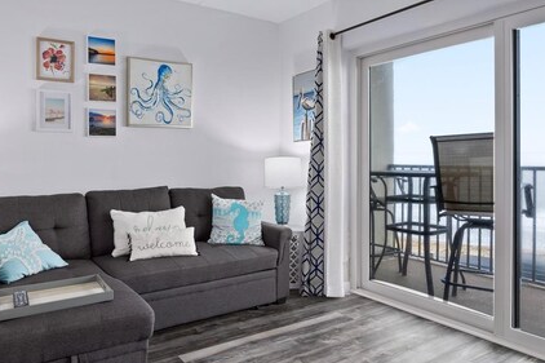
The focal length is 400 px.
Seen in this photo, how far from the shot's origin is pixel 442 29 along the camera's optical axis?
289 centimetres

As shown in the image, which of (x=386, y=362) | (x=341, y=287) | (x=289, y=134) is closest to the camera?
(x=386, y=362)

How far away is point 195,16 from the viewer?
12.1ft

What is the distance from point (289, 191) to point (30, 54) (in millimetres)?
2556

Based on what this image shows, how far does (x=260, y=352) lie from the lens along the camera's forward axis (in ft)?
7.98

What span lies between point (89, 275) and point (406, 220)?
2422 mm

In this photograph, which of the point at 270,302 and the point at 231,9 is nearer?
the point at 270,302

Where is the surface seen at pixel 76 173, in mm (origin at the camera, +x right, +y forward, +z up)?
(-1559, 3129, 63)

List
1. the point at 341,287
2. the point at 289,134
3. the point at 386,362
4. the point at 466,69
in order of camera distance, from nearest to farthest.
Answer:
the point at 386,362 < the point at 466,69 < the point at 341,287 < the point at 289,134

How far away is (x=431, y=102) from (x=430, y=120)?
14 centimetres

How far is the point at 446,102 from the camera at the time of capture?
120 inches

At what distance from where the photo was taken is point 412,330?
9.24ft

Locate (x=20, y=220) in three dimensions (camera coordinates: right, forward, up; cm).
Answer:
(-168, 260, -26)

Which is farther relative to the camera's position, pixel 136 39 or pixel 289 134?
pixel 289 134

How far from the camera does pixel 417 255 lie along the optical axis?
3.35 metres

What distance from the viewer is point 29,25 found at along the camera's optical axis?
2.89 meters

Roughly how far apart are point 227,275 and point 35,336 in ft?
4.68

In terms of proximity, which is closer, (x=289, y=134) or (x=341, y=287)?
(x=341, y=287)

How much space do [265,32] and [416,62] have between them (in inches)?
64.6

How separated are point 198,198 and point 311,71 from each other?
5.36ft

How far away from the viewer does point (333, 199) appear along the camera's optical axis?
346 centimetres

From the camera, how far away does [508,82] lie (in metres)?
2.57

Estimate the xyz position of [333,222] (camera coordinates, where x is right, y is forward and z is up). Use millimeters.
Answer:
(510, 3460, -346)
